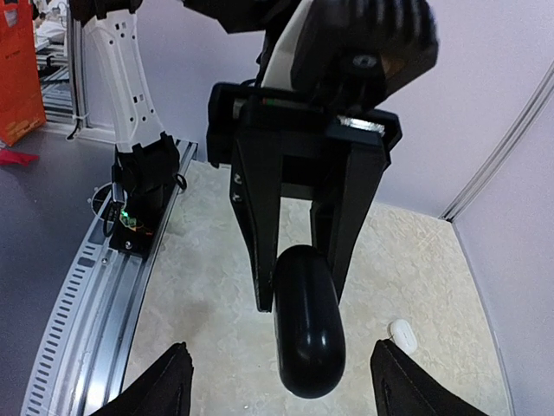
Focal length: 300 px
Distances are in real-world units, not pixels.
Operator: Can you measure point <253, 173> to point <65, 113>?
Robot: 756 millimetres
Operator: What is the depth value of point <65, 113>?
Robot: 601 millimetres
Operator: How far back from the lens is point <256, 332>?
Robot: 400 millimetres
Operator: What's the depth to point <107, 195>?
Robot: 484 millimetres
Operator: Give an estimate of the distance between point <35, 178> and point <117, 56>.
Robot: 345 millimetres
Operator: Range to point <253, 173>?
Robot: 124 millimetres
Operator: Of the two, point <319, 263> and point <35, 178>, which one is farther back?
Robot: point <35, 178>
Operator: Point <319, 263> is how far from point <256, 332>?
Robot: 326 millimetres
